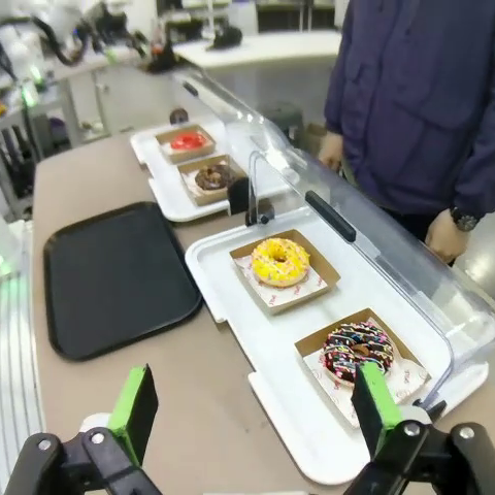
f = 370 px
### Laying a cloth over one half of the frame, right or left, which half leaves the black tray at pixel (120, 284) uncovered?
right

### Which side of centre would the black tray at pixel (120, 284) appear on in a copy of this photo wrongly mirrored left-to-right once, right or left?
right

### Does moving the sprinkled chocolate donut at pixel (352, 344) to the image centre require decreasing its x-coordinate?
yes

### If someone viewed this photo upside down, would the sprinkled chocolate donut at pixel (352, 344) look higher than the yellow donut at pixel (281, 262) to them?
yes

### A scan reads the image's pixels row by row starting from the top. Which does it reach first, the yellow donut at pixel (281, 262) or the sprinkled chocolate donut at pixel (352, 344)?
the yellow donut

